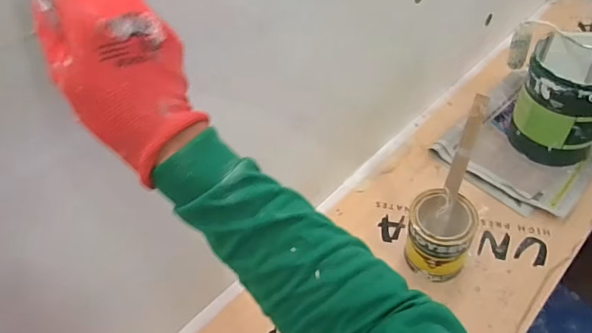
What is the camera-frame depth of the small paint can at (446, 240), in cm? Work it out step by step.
Edge pixels: (442, 187), (441, 281)
Real size across the view: about 15.8 cm
Size in pixels = sqrt((442 - 441)^2 + (281 - 187)^2) = 94 px
Focal length: about 420 px
Distance from the camera = focal length * real size / size in pixels = 420 * 15.8 / 94 = 70.6 cm
